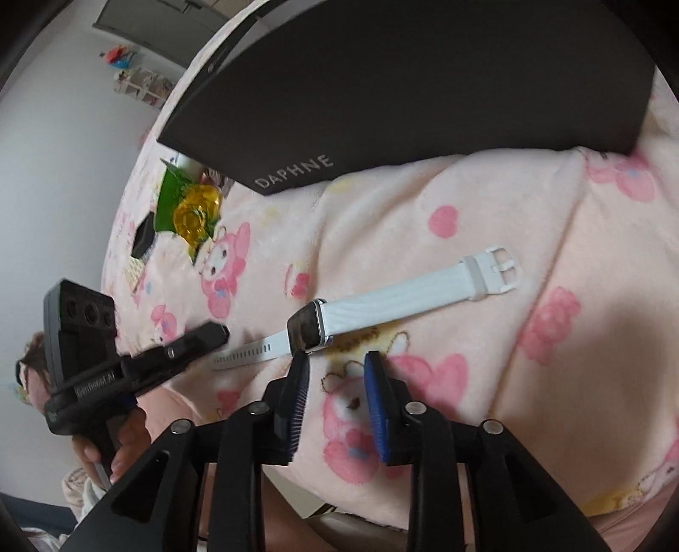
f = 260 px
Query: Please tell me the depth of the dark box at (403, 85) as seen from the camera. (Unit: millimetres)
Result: 82 millimetres
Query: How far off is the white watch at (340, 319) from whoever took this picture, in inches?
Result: 4.5 inches
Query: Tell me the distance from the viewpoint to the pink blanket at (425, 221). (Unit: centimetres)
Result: 11.2 centimetres
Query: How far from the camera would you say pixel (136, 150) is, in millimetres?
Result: 1571 millimetres
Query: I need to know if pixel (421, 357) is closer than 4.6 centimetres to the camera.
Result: no
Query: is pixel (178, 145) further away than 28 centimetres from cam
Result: no
